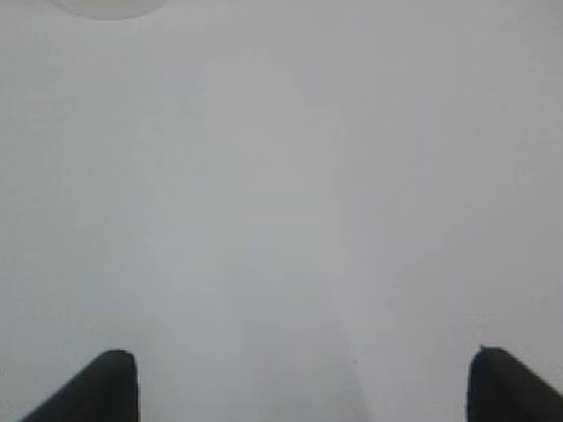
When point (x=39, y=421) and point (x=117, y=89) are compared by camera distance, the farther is point (x=117, y=89).
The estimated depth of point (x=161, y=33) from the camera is 274 mm.
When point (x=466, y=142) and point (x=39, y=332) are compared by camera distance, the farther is point (x=466, y=142).
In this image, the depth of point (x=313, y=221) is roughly 218 mm.
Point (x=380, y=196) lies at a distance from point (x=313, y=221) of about 26 mm.
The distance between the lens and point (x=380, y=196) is 227 mm.
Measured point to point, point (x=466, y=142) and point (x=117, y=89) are 131 mm apart.
